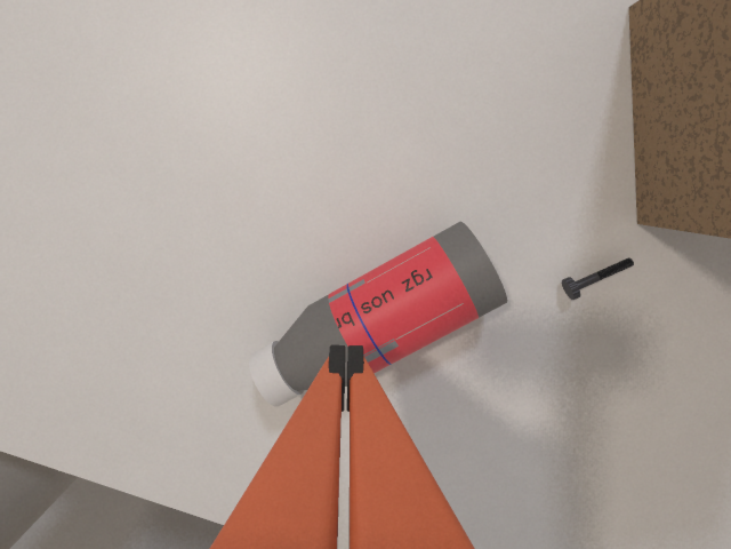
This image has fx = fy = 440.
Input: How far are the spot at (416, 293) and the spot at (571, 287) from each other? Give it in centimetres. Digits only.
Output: 9
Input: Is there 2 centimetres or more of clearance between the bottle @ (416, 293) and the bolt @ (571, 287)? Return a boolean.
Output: true
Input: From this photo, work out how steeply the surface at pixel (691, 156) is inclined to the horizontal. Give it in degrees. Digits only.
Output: 90
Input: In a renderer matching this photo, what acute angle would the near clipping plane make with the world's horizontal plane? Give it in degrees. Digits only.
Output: 12
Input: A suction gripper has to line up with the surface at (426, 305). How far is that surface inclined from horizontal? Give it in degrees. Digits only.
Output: 3
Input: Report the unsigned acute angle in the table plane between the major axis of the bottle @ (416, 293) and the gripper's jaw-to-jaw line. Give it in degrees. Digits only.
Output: 31
